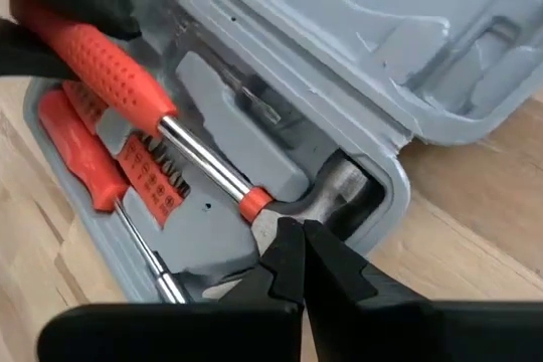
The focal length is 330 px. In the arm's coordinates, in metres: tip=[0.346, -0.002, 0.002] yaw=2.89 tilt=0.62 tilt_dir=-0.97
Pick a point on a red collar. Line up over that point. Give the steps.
Red collar: pixel (253, 205)
Going straight down, the gripper lands at: (322, 233)
Gap right in the image ≈ -0.017 m
Gap up in the image ≈ 0.011 m
Image right, in the arm's axes = (cos(yaw), sin(yaw)) = (cos(2.89), sin(2.89)) = (-0.969, 0.249)
Image up, in the arm's axes = (-sin(yaw), cos(yaw)) = (-0.249, -0.969)
Move = gap right * image right + gap up * image up = -0.017 * (-0.969, 0.249) + 0.011 * (-0.249, -0.969) = (0.014, -0.015) m
Goal = tip + move = (0.346, -0.002) + (0.014, -0.015) = (0.360, -0.017) m
Length of the move = sqrt(0.014^2 + (-0.015)^2) = 0.021 m
Lined up already (within 0.02 m)? 0.021 >= 0.02, so no
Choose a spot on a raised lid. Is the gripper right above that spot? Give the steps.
Raised lid: pixel (456, 60)
Going straight down, the gripper lands at: (322, 233)
Gap right in the image ≈ 0.044 m
Gap up in the image ≈ 0.055 m
Image right, in the arm's axes = (cos(yaw), sin(yaw)) = (cos(2.89), sin(2.89)) = (-0.969, 0.249)
Image up, in the arm's axes = (-sin(yaw), cos(yaw)) = (-0.249, -0.969)
Move = gap right * image right + gap up * image up = 0.044 * (-0.969, 0.249) + 0.055 * (-0.249, -0.969) = (-0.056, -0.042) m
Goal = tip + move = (0.346, -0.002) + (-0.056, -0.042) = (0.290, -0.044) m
Length of the move = sqrt((-0.056)^2 + (-0.042)^2) = 0.070 m
Lined up (within 0.02 m)? 0.070 >= 0.02, so no
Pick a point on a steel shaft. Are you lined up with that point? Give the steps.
Steel shaft: pixel (204, 160)
Going straight down, the gripper lands at: (322, 233)
Gap right in the image ≈ -0.038 m
Gap up in the image ≈ 0.026 m
Image right, in the arm's axes = (cos(yaw), sin(yaw)) = (cos(2.89), sin(2.89)) = (-0.969, 0.249)
Image up, in the arm's axes = (-sin(yaw), cos(yaw)) = (-0.249, -0.969)
Move = gap right * image right + gap up * image up = -0.038 * (-0.969, 0.249) + 0.026 * (-0.249, -0.969) = (0.030, -0.035) m
Goal = tip + move = (0.346, -0.002) + (0.030, -0.035) = (0.376, -0.037) m
Length of the move = sqrt(0.030^2 + (-0.035)^2) = 0.046 m
Lined up (within 0.02 m)? 0.046 >= 0.02, so no
